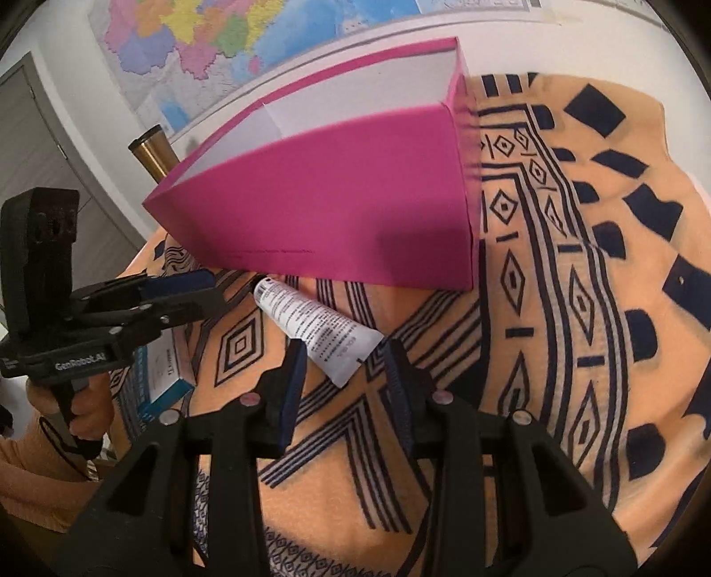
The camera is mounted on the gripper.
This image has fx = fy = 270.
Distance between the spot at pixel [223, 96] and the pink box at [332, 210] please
47.3 cm

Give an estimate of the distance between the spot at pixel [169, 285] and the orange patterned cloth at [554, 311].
24.6 cm

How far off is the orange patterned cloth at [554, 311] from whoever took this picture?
11.1 cm

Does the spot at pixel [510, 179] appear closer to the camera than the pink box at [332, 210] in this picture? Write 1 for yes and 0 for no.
0

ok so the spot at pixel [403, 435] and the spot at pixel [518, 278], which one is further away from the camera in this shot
the spot at pixel [518, 278]

